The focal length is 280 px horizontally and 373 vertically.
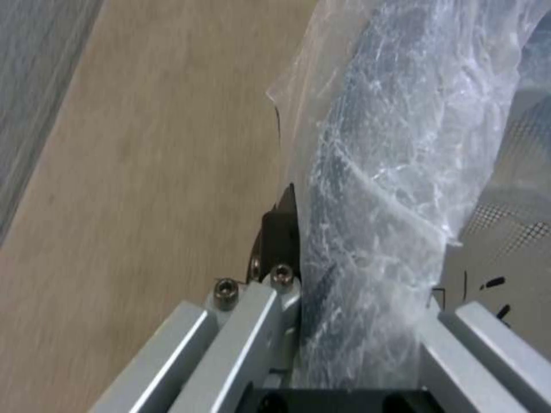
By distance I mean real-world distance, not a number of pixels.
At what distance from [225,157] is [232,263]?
0.137 meters

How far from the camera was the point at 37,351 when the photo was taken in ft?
1.188

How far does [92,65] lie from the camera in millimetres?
503

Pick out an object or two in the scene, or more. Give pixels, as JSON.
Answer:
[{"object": "bag", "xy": [390, 190]}]

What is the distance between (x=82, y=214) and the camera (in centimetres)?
42.1

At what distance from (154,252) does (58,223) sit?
0.487 feet

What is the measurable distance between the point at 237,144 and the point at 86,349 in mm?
313

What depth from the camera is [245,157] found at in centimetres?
47.5

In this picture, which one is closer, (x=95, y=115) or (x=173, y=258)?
(x=173, y=258)

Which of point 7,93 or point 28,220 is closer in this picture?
point 28,220

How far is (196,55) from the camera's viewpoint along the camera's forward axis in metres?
0.529

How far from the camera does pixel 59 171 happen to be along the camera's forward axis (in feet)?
1.438

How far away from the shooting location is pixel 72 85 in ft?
1.606

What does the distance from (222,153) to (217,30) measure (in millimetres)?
214

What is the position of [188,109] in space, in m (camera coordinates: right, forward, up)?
(-0.158, 0.493, 0.134)

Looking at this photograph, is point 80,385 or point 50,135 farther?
point 50,135

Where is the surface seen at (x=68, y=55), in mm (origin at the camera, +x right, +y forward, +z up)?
(-390, 511, 215)

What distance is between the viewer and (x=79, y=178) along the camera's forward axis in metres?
0.437
